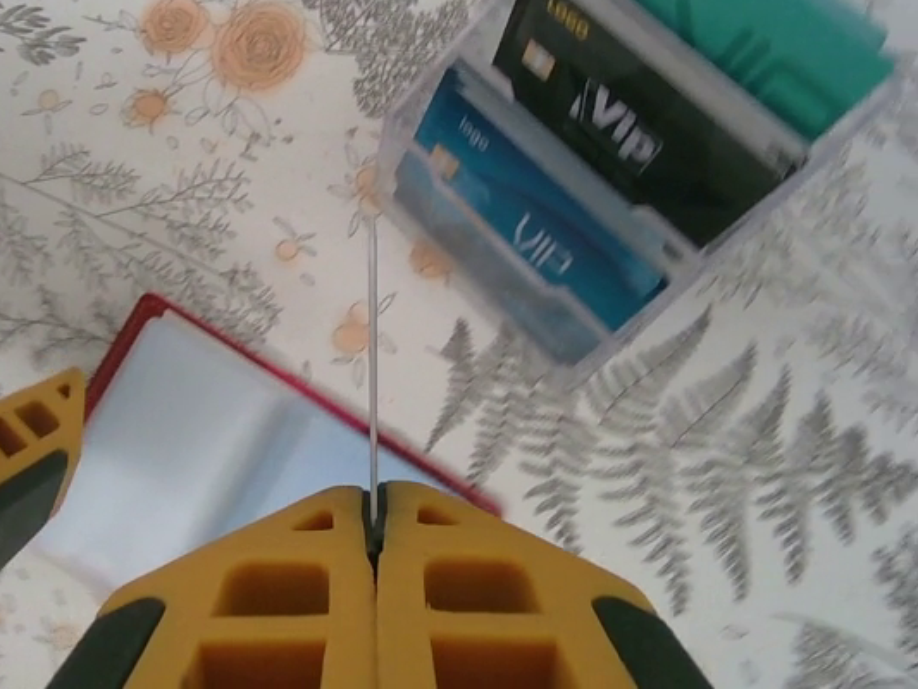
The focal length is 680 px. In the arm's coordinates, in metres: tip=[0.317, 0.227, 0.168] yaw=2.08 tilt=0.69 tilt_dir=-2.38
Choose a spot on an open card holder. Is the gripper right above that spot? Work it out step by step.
Open card holder: pixel (216, 431)
Going straight down, the gripper lands at: (462, 454)
Error right in the picture: about -0.090 m
Error up in the picture: about 0.008 m
Picture right, in the arm's axes = (cos(yaw), sin(yaw)) = (cos(2.08), sin(2.08)) = (-0.487, 0.873)
Picture up, in the arm's axes = (-sin(yaw), cos(yaw)) = (-0.873, -0.487)
Move = error right * picture right + error up * picture up = -0.090 * (-0.487, 0.873) + 0.008 * (-0.873, -0.487) = (0.037, -0.082) m
Target = tip + move = (0.317, 0.227) + (0.037, -0.082) = (0.354, 0.145) m
Length of the move = sqrt(0.037^2 + (-0.082)^2) = 0.090 m
Lined up (within 0.02 m)? 0.090 >= 0.02, so no
